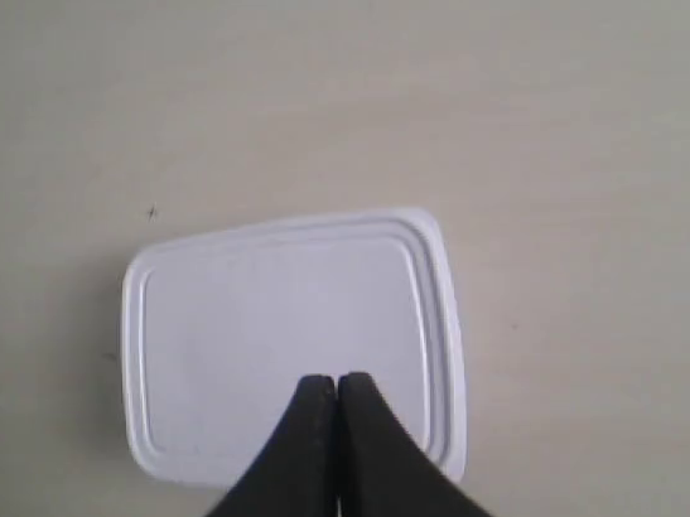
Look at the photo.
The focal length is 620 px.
- Camera distance of the surface at (247, 52)? In centimetres, please. Just the number.
= 43.0
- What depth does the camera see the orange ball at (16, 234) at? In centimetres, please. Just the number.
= Orange ball not visible.
- Find the container and give the pixel.
= (279, 336)
- What's the range from the camera to the surface at (382, 295)? In centimetres, please. Just the number.
= 30.9
